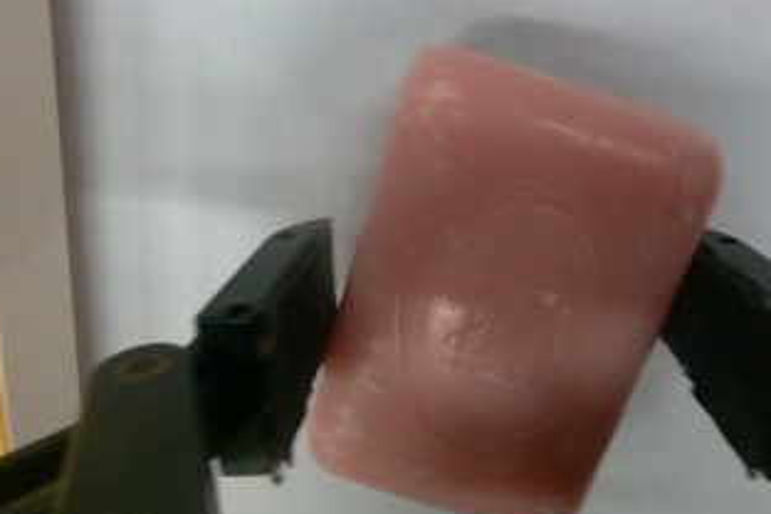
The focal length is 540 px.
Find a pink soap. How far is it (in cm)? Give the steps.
Position in the image: (547, 189)
Endpoints: (358, 249), (650, 343)
Span in the image = √((650 − 358)² + (343 − 249)²) = 307 px
Actual span ≈ 5.0 cm
Distance = focal length × actual span / span in the image = 540 × 5.0 / 307 = 8.8 cm
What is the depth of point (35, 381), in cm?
9.9
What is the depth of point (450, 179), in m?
0.081
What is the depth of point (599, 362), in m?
0.087
